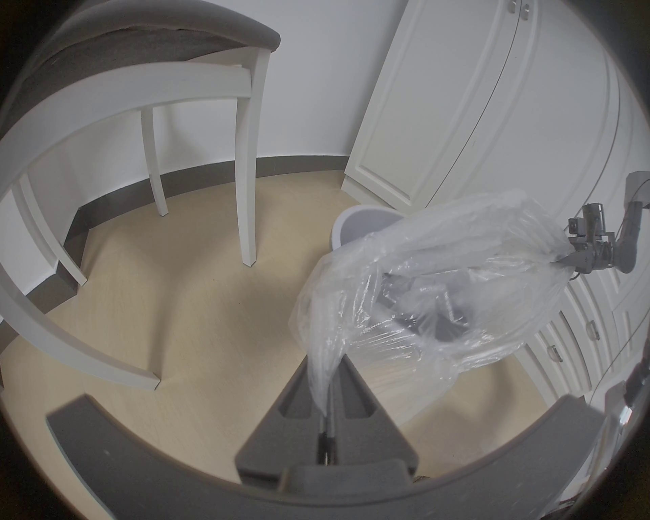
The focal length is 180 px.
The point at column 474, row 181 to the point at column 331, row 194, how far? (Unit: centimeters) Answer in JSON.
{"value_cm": 56.8}

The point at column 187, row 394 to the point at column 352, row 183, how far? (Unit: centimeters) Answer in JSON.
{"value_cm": 89.8}

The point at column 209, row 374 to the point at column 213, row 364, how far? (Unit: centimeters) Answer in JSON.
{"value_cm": 2.0}

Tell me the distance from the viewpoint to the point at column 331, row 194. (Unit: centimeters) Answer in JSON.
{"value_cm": 77.3}

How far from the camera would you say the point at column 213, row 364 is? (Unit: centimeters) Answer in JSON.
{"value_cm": 25.3}

